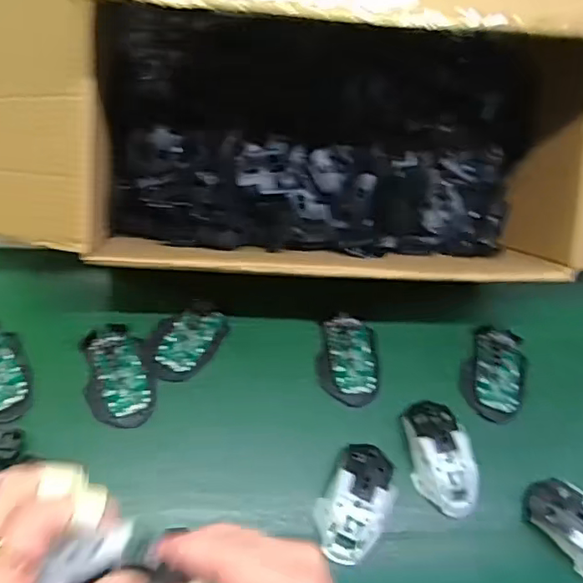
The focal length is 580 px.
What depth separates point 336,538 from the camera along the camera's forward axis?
60.2 centimetres

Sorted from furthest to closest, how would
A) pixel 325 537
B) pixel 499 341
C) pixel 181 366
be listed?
pixel 499 341, pixel 181 366, pixel 325 537

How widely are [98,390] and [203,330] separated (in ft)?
0.44

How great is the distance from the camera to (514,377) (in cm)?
72.7

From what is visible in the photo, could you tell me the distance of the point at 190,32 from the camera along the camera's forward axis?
63.5cm

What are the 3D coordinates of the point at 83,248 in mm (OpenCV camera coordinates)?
(-195, -41, 531)

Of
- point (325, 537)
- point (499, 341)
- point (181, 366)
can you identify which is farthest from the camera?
point (499, 341)

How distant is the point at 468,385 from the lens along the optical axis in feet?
2.36

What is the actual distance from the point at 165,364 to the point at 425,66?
453 millimetres

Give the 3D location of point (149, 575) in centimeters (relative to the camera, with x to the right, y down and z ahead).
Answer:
(-6.5, 12.8, 27.1)

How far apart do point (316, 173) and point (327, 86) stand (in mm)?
130

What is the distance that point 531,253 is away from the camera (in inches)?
26.19

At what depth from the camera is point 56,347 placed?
0.72 meters

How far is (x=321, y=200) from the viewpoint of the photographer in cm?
64.7

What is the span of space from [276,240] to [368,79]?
0.725 ft

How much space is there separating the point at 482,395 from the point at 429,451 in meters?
0.11

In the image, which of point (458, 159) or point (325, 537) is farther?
point (458, 159)

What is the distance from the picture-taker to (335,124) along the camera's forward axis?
27.28 inches

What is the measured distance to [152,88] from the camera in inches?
25.40

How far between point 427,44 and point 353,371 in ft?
1.26

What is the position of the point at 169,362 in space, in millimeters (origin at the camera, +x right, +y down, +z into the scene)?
(-140, 79, 661)

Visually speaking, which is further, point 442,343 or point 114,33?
point 442,343
